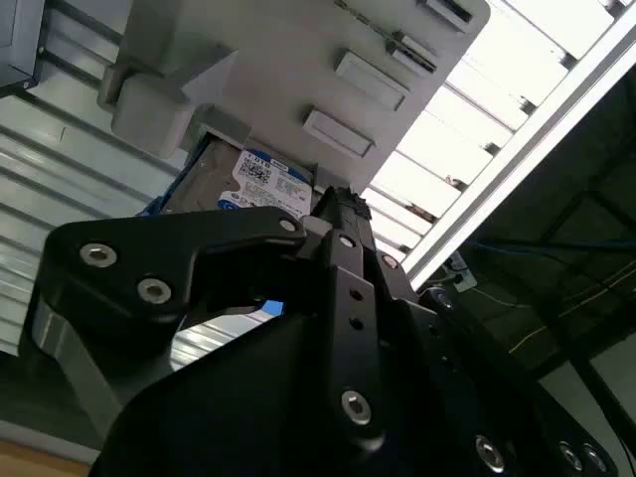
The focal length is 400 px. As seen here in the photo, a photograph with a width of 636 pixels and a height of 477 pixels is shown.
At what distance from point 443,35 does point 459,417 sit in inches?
10.87

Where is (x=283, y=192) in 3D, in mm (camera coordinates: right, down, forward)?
(-23, -31, 279)

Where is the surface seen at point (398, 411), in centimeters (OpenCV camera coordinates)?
(1.6, 3.4, 7.6)

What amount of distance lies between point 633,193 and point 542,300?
47.1 cm

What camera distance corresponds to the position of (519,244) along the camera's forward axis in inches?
49.57

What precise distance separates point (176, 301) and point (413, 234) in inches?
12.91

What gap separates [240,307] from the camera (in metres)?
0.106

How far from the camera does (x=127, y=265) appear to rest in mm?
73

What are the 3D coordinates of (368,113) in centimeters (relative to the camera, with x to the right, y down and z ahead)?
(4.0, -9.5, 30.5)

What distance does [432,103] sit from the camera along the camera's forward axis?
0.309 m

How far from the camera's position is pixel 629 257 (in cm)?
133.1

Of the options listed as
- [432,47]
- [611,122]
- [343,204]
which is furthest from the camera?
[611,122]

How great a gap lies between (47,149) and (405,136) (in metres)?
0.306

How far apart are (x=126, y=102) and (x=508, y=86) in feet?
0.893

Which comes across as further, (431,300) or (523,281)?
(523,281)

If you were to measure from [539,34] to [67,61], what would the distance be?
13.85 inches

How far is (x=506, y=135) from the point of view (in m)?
0.322

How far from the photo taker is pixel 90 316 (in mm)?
66

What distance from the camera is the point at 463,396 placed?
0.254ft

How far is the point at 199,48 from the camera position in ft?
0.929

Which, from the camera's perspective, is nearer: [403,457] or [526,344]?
[403,457]

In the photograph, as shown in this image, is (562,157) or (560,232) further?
(560,232)

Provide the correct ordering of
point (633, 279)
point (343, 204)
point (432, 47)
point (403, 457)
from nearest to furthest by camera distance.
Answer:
point (403, 457)
point (343, 204)
point (432, 47)
point (633, 279)
